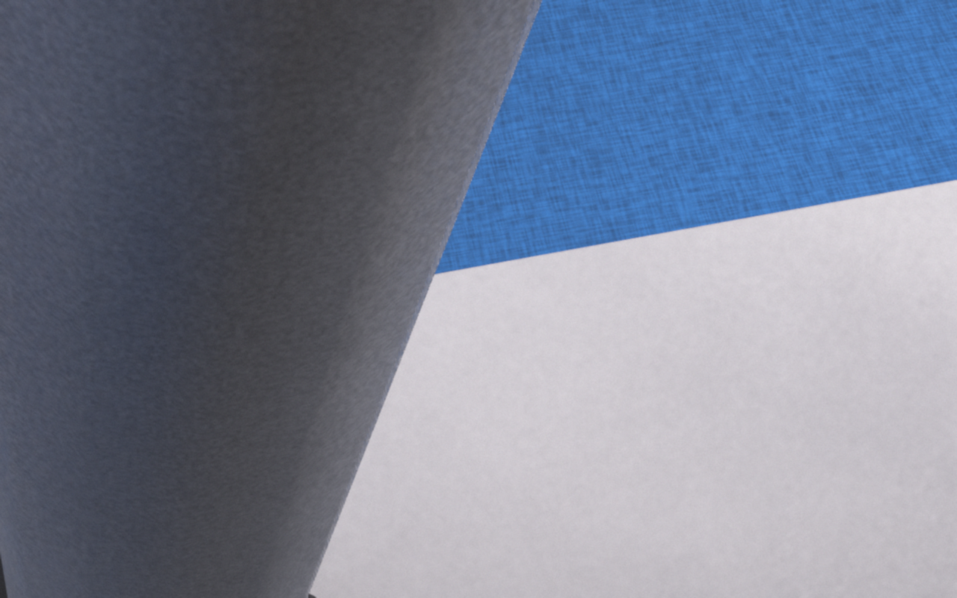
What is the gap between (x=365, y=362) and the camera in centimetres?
17.7

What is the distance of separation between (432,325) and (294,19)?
470mm

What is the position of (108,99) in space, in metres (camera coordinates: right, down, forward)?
(-0.034, -0.018, 0.118)

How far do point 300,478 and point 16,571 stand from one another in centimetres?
8.8

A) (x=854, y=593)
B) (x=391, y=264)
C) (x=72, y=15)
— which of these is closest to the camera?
(x=72, y=15)

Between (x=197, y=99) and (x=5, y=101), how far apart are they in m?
0.023

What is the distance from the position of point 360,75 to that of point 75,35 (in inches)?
0.99

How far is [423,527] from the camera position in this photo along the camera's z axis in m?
0.529

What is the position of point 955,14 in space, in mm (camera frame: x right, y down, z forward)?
(707, -422, 1906)

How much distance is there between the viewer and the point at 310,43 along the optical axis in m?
0.112

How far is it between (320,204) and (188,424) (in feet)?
0.162

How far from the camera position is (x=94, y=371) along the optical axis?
161 millimetres

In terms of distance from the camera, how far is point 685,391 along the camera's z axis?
1.839 ft

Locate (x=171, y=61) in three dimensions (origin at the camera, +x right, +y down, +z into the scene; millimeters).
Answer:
(-27, -21, 113)

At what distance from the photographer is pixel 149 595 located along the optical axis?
0.736 feet

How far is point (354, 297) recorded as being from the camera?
0.505ft

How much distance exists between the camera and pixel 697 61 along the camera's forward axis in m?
1.861

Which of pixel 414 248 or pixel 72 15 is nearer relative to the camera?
pixel 72 15

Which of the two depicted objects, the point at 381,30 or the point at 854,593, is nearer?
the point at 381,30

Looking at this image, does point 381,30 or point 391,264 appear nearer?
point 381,30

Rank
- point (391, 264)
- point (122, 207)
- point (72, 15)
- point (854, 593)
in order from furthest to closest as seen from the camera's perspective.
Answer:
point (854, 593)
point (391, 264)
point (122, 207)
point (72, 15)

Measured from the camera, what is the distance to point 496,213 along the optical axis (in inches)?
68.03

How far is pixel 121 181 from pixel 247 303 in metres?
0.024
